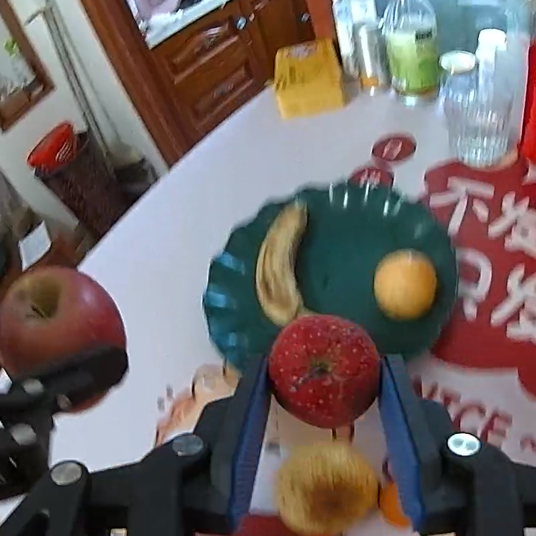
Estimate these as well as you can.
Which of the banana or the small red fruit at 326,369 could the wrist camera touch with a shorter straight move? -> the small red fruit
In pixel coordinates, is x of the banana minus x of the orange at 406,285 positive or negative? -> negative
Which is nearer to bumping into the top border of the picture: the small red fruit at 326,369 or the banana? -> the banana
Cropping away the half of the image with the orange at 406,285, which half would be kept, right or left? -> left
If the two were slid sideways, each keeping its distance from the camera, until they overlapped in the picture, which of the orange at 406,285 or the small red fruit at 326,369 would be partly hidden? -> the orange
